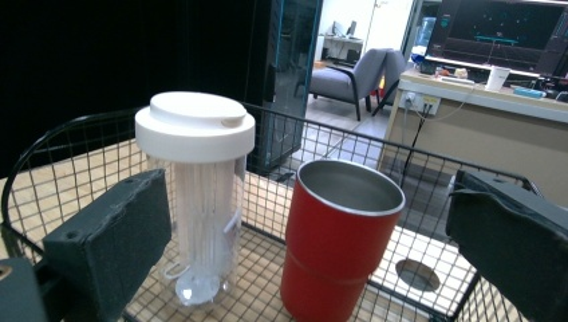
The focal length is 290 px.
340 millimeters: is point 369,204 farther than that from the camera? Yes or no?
No

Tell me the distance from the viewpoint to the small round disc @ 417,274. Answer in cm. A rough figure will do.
Looks like 34 centimeters.

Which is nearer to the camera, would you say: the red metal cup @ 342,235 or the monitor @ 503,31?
Pretty sure it's the red metal cup.

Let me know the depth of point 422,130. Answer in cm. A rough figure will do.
138 centimeters.

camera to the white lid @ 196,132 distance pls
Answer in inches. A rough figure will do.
The white lid @ 196,132 sits about 7 inches away.

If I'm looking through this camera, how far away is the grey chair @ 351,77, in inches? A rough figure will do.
It's roughly 125 inches from the lens.

